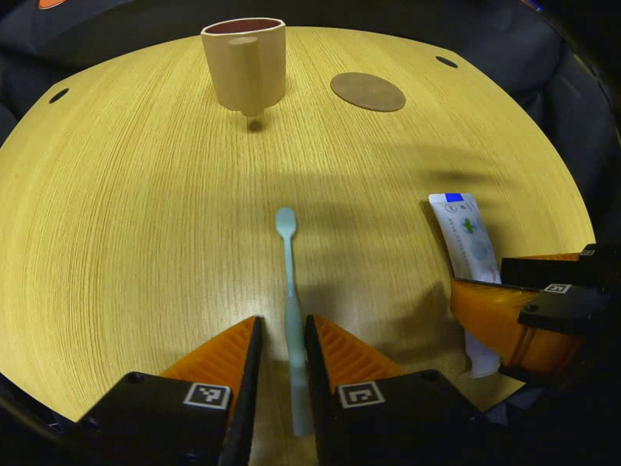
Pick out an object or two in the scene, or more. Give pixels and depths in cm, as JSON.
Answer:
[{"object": "slim pale-green plastic toothbrush", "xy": [288, 295], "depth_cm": 13.9}, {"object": "round light-wood desktop", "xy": [117, 233], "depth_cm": 14.1}, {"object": "round brown coaster", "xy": [367, 91], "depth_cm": 22.7}, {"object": "beige handled cup", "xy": [244, 61], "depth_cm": 12.3}]

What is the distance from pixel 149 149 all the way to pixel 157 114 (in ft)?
0.196

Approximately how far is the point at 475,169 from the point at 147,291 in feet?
0.978

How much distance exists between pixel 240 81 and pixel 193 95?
0.111 m

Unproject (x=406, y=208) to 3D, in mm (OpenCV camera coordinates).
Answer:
(71, -20, 172)

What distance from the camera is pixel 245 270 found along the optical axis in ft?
0.473

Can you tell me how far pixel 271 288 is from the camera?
0.465ft

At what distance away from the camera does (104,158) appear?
0.540 ft

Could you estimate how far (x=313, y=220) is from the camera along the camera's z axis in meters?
0.161

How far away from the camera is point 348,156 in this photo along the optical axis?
18.6 cm

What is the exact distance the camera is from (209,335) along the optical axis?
0.414ft

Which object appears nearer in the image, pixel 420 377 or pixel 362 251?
pixel 420 377

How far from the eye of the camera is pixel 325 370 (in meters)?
0.089

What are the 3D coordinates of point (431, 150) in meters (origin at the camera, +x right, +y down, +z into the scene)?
(0.114, -0.085, 0.200)

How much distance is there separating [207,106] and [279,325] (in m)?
0.226

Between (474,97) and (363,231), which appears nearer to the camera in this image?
(363,231)

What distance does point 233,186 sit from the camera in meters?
0.166

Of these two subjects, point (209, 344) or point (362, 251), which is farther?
point (362, 251)
